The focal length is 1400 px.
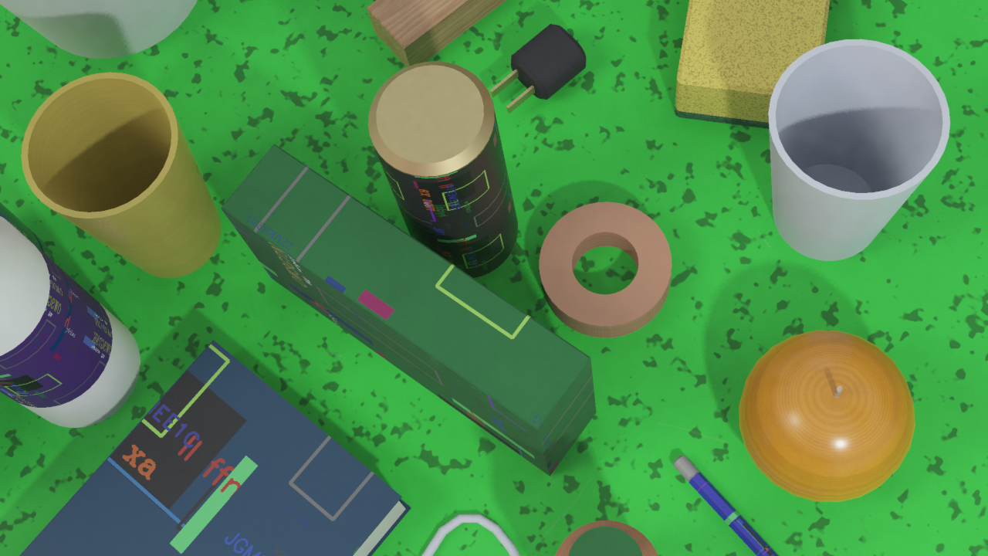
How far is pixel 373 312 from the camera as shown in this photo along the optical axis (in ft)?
1.942

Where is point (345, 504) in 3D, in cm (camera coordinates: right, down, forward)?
(-6.7, 10.3, 63.2)

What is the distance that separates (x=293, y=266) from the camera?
2.042 ft

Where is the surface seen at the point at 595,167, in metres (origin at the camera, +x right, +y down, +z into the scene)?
(0.051, -0.056, 0.708)

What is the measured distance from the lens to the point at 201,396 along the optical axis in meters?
0.656

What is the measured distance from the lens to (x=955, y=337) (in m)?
0.661

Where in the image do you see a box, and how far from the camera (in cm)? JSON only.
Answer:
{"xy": [415, 309], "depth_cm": 59.1}

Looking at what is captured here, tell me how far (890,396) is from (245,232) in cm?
29.1

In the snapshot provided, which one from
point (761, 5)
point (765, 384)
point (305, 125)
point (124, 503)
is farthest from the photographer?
point (305, 125)

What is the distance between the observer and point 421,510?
657mm

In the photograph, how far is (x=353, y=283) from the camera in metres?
0.597

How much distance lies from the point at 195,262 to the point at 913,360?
0.353 meters

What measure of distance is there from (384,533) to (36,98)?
308mm

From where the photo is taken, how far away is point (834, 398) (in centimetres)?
58.6

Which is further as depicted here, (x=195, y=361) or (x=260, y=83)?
(x=260, y=83)

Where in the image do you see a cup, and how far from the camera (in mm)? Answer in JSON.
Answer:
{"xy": [850, 144], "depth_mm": 671}

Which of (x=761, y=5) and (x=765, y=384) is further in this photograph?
(x=761, y=5)

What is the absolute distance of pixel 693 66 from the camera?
0.678m

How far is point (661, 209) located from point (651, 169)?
23 mm
